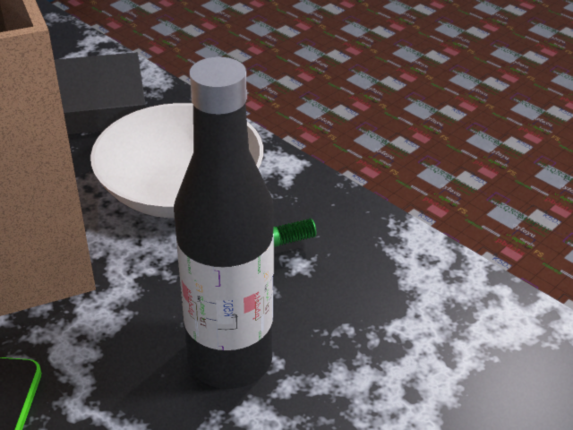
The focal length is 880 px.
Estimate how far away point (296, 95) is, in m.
2.445
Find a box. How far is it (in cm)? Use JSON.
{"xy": [98, 90], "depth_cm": 82.6}
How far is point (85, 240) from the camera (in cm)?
63.1
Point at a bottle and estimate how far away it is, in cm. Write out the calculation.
Position in the image: (225, 236)
Opposite edges: (176, 224), (272, 221)
Apparent span = √((272 - 176)² + (224 - 221)²) = 96 px
True span ≈ 5.7 cm
Depth = focal length × true span / apparent span = 880 × 5.7 / 96 = 52.2 cm
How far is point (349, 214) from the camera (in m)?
0.735
